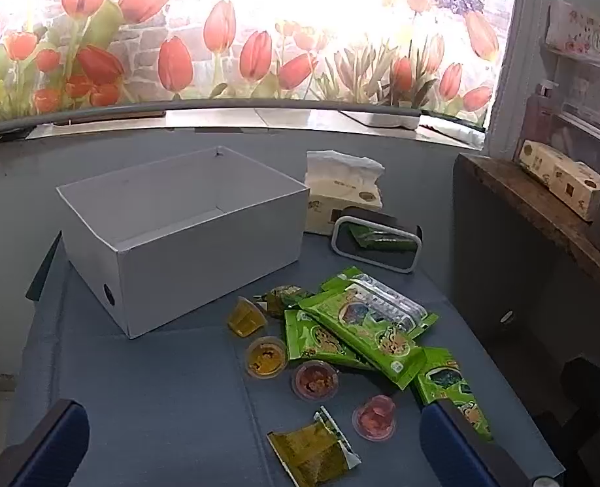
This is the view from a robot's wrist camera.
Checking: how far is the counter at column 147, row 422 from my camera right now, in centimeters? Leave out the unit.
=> 33.5
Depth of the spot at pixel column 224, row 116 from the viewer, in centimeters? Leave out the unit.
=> 79.1
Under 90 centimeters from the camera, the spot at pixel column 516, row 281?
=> Nope.
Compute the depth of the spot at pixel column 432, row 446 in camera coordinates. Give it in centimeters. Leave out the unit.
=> 10.1
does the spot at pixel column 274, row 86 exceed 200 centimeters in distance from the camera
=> Nope.
